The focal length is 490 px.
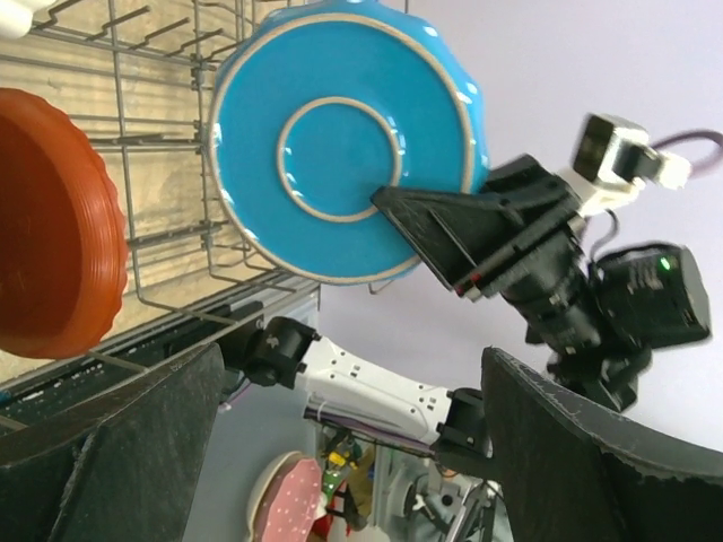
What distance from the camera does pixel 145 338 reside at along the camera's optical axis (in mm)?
583

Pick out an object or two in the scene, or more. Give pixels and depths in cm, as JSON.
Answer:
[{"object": "orange plate", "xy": [49, 226], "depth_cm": 27.8}]

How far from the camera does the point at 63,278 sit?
282 millimetres

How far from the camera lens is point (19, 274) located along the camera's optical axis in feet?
0.960

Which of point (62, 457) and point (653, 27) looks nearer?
point (62, 457)

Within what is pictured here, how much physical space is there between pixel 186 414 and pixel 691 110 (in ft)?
2.521

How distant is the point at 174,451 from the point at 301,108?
9.46 inches

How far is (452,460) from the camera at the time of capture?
22.41 inches

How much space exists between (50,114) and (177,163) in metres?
0.307

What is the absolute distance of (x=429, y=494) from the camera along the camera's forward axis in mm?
1522

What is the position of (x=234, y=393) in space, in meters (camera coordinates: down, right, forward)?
(0.186, -0.192, 0.741)

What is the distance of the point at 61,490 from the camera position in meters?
0.072

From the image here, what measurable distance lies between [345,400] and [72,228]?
16.27 inches

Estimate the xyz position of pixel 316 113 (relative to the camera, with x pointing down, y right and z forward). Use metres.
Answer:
(-0.099, -0.028, 0.307)

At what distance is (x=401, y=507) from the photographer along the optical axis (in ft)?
5.094

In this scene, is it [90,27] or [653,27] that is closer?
[90,27]

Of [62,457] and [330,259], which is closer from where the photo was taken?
[62,457]

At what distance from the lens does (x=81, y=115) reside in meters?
0.464
